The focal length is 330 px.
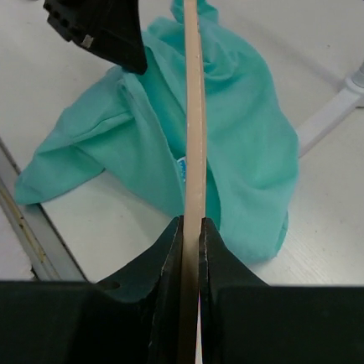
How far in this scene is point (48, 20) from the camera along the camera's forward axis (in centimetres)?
29.3

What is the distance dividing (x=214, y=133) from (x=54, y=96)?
257 mm

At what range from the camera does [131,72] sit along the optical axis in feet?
1.120

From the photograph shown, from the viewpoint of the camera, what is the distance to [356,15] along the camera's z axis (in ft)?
1.992

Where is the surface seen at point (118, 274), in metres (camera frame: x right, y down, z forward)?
(-0.016, 0.024, 0.086)

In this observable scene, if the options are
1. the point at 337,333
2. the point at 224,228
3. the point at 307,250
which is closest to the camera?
the point at 337,333

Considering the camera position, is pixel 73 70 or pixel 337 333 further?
pixel 73 70

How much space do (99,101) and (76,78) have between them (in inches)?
7.41

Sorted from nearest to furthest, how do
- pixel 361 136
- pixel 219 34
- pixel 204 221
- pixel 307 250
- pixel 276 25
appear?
pixel 204 221 → pixel 307 250 → pixel 361 136 → pixel 219 34 → pixel 276 25

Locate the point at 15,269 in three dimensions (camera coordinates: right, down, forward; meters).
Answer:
(-0.185, 0.097, 0.377)

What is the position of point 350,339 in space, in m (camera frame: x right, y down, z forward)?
(0.016, 0.015, 0.030)

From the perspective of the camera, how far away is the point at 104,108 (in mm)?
361

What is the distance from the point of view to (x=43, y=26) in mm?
588

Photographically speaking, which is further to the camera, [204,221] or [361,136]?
[361,136]

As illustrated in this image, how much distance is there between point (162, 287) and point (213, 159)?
0.299 metres

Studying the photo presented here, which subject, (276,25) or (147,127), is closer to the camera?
(147,127)

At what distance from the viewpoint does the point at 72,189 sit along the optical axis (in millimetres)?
428

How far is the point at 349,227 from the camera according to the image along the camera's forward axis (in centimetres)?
39.6

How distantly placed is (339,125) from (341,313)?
1.657 ft

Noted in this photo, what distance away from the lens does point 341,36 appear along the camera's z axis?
1.893 feet

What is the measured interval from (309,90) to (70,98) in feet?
1.214

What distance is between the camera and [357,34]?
58.0 centimetres

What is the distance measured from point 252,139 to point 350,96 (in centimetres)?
19.2
